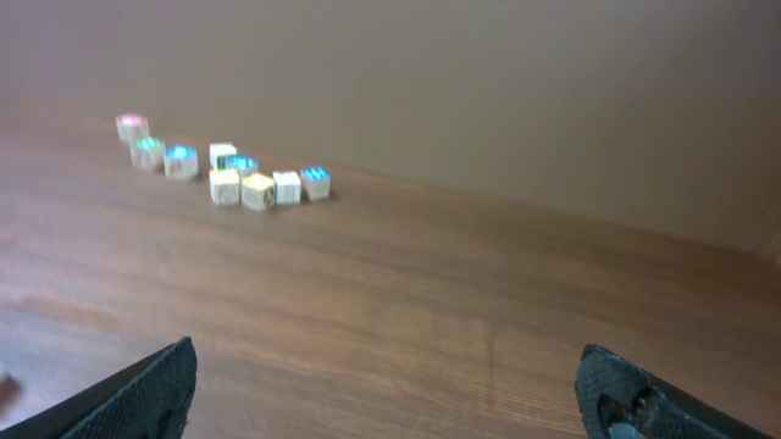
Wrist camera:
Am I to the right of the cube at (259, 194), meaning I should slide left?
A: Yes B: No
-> A
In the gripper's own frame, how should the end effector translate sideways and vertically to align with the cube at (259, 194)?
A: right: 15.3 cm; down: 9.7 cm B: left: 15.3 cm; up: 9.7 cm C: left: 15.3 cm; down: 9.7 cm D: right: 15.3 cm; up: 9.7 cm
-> C
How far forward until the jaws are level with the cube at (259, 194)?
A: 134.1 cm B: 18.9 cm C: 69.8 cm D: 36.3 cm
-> D
